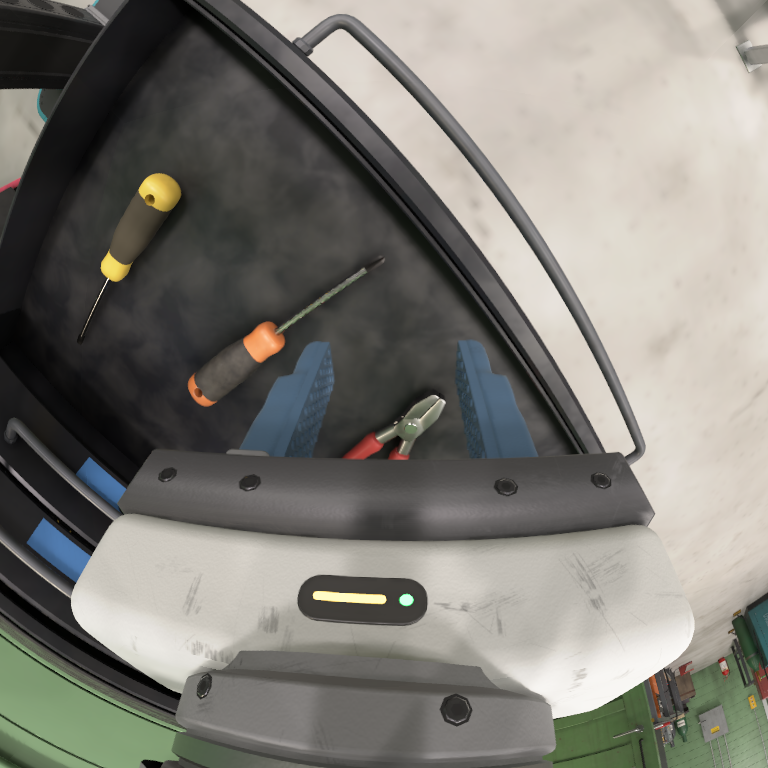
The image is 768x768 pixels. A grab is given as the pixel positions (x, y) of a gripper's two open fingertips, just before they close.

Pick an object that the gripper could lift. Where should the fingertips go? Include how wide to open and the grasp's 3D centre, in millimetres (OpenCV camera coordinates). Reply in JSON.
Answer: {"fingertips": [[124, 204], [164, 252]], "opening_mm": 58, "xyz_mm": [-194, -126, 252]}

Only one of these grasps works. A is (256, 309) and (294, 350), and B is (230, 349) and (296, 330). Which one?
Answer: A

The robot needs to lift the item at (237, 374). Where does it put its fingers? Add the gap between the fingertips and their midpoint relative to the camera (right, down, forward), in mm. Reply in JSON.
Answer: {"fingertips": [[262, 304], [299, 348]], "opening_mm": 47, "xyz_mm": [-82, -46, 297]}

